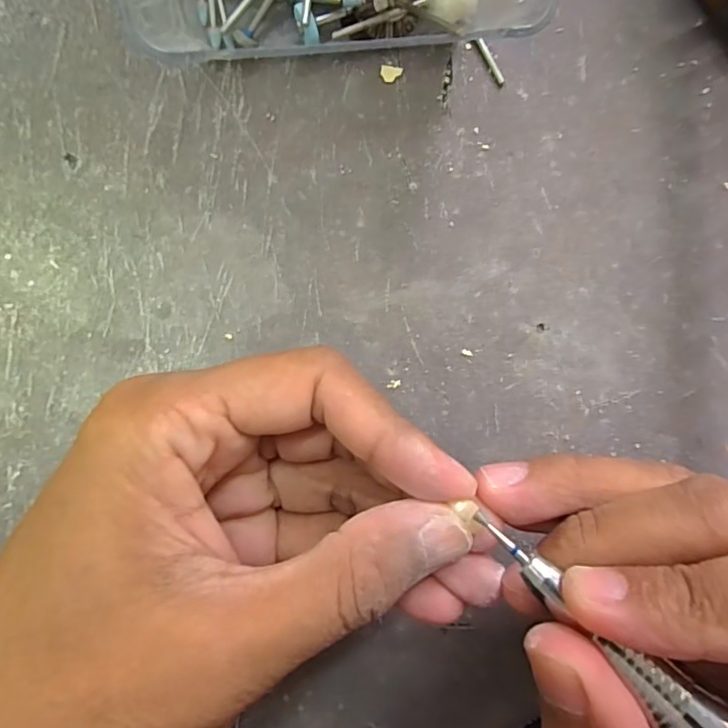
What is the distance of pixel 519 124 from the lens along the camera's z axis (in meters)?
0.17

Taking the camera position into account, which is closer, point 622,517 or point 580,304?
point 622,517

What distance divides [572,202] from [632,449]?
0.287 feet

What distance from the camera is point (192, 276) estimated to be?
0.562ft

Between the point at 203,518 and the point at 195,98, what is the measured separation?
0.405 feet

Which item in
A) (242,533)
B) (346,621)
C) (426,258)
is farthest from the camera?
(426,258)

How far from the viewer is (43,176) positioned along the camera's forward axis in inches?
6.49

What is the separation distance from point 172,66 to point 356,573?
0.15 metres

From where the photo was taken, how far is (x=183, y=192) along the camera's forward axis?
0.17m

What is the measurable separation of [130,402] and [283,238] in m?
0.07

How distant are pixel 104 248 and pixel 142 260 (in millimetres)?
11

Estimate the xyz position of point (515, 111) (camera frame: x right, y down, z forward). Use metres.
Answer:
(0.052, -0.086, 0.171)

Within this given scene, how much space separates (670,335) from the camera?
0.18 metres

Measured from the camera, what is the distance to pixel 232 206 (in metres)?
0.17

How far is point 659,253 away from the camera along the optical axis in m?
0.18

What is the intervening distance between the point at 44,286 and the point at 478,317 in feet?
0.44

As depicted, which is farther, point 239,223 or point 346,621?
point 239,223

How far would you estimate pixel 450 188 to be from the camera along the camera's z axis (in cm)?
17.3

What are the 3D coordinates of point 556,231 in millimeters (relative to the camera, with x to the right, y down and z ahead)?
(66, -45, 176)

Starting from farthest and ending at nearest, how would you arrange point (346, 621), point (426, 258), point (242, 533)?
1. point (426, 258)
2. point (242, 533)
3. point (346, 621)

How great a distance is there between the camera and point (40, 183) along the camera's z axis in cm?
16.5

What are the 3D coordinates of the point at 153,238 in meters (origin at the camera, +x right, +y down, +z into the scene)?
(-0.064, -0.040, 0.169)

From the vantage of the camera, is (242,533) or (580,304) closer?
(242,533)
